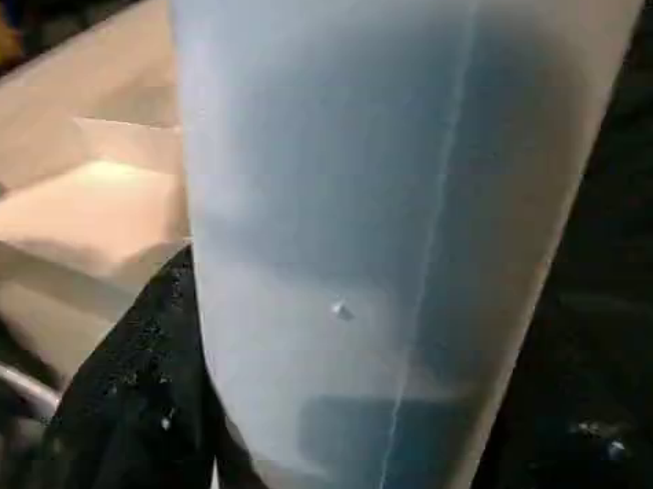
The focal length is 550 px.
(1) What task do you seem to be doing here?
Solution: The task isn't clear from this view, which is mostly filled by a pale surface close to the camera.
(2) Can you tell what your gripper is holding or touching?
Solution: No, it isn't clear from this view whether the gripper is holding or touching anything.
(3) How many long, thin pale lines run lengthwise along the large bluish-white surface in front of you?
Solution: There is one long, thin pale line.
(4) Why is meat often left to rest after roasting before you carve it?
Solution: Resting helps the meat keep more of its juices when it is cut.
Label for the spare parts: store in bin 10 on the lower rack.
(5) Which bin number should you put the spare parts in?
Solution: The spare parts should go in bin 10.
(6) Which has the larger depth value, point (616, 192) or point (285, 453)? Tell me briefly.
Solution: That would be point (616, 192).
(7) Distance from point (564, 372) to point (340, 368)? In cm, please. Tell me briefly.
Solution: 3.0 cm or so.
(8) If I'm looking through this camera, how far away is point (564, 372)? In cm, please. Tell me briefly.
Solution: Somewhere near 6.9 cm.
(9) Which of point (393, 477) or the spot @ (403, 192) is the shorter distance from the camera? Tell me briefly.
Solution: The closer one is the spot @ (403, 192).
